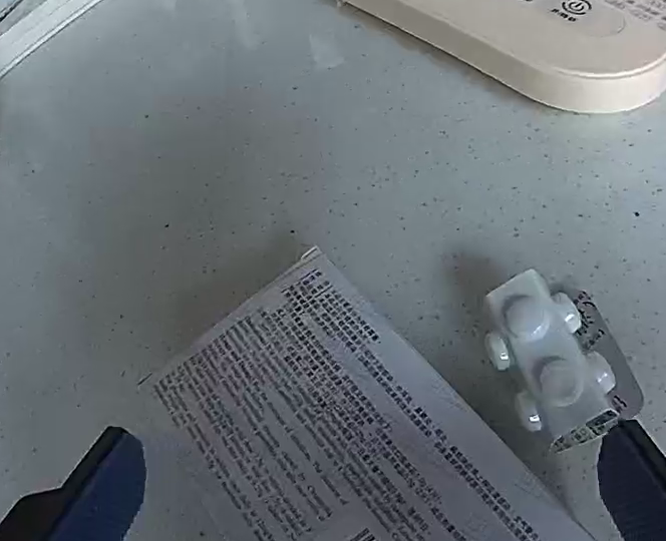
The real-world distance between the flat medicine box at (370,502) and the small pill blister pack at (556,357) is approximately 0.053 m.
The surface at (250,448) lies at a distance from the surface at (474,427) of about 0.052 m.
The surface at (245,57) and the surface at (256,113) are 0.040 m apart.
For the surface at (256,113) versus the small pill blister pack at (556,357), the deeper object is the surface at (256,113).
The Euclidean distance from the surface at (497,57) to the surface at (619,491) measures 0.146 m.
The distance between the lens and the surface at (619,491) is 0.098 m.
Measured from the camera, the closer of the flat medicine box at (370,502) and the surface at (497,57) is the flat medicine box at (370,502).
